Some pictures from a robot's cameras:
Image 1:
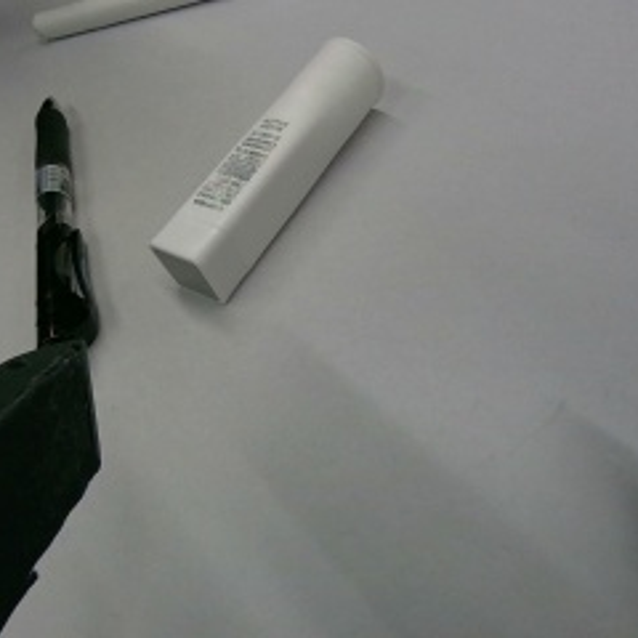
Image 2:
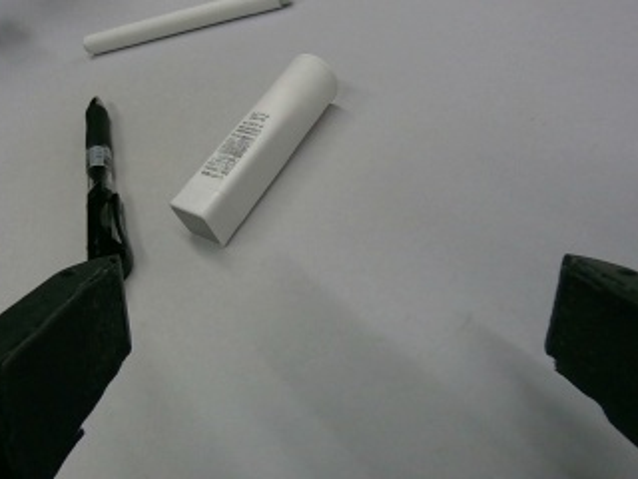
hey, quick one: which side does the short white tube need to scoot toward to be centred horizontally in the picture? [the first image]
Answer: right
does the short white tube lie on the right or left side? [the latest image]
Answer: left
